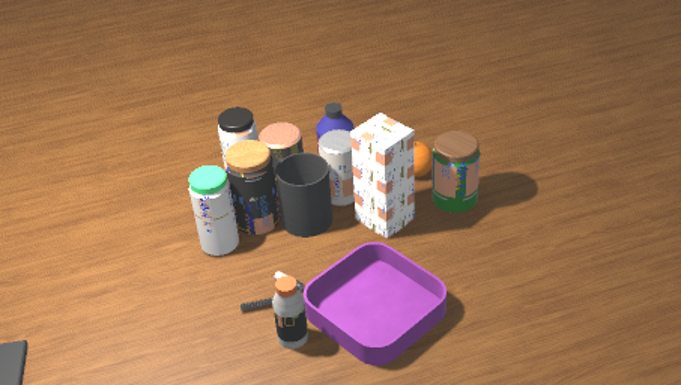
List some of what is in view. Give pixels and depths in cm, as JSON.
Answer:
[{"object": "jar", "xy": [214, 209], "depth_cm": 140.9}, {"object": "box", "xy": [384, 175], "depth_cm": 139.8}, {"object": "bottle", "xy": [289, 313], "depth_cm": 127.1}]

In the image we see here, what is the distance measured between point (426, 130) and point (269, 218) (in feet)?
1.290

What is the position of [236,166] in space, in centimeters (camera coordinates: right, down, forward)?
(-16.4, -4.2, 141.8)

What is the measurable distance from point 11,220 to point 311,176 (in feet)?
1.743

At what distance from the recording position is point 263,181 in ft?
4.727

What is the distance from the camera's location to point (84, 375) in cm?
130.7

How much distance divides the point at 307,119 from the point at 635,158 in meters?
0.628

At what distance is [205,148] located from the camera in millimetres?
1707

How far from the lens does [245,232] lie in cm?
150.7

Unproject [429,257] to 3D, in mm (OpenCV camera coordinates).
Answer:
(144, 106, 1448)

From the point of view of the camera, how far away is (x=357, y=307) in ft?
4.497

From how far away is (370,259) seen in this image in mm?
1445

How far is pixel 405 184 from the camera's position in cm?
145.0

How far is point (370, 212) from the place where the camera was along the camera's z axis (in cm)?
148.2

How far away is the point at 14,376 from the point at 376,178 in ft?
1.988
